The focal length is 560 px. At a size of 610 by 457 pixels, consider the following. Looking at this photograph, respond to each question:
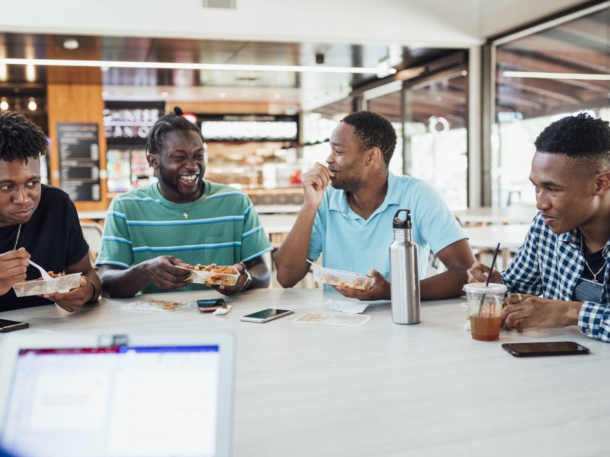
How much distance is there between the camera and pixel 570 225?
1.52 meters

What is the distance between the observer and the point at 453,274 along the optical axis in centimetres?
182

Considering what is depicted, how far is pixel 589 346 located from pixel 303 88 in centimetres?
873

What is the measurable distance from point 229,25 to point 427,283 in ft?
15.0

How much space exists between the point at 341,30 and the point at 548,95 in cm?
226

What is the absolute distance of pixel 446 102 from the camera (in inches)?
299

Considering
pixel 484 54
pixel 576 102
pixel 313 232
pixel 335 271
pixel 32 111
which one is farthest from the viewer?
pixel 32 111

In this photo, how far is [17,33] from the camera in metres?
5.30

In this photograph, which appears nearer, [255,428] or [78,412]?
[78,412]

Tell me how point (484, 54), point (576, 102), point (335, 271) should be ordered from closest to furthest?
point (335, 271), point (576, 102), point (484, 54)

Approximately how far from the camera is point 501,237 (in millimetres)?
3449

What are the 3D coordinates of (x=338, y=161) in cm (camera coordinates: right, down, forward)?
(13, -26, 214)

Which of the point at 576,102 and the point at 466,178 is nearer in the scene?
the point at 576,102

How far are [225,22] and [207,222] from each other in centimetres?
391

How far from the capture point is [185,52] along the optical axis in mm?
6301

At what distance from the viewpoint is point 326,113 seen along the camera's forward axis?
447 inches

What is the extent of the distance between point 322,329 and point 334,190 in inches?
36.9

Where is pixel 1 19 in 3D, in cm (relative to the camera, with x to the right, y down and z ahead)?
(-276, -190, 507)

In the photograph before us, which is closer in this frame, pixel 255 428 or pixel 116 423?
pixel 116 423

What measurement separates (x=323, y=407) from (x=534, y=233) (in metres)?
1.13

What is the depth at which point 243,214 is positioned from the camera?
7.77ft

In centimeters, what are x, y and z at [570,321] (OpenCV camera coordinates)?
(67, 23, 140)

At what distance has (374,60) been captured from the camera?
7082 millimetres
